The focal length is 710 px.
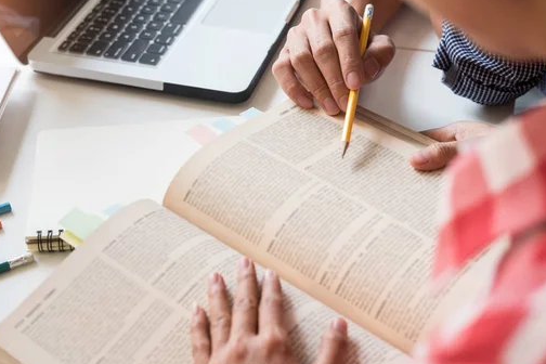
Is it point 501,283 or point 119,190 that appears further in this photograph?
point 119,190

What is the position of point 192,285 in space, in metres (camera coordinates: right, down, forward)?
(-0.08, 0.10, 0.66)

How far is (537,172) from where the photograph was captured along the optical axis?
36 centimetres

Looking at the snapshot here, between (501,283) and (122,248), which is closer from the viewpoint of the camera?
(501,283)

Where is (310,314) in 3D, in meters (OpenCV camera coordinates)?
(0.03, 0.12, 0.64)

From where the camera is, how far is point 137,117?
904 mm

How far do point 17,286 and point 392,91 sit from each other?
503 millimetres

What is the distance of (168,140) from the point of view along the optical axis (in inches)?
34.2

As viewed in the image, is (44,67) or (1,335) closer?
(1,335)

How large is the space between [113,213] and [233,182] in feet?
0.44

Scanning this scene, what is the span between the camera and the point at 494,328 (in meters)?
0.34

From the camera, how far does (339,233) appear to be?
0.68 meters

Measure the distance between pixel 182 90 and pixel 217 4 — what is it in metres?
0.19

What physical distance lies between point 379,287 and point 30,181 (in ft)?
1.43

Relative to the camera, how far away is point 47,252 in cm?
74

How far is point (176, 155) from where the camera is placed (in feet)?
2.77

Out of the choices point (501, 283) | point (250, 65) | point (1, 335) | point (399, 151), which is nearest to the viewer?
point (501, 283)

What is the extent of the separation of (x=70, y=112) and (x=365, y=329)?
507 mm

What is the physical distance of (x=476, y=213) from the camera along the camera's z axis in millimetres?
389

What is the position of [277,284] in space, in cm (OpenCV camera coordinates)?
(0, 9, 65)

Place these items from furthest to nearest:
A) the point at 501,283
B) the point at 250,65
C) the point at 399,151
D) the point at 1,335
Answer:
the point at 250,65, the point at 399,151, the point at 1,335, the point at 501,283

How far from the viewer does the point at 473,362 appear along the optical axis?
0.35 metres

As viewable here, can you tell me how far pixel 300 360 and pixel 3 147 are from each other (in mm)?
493
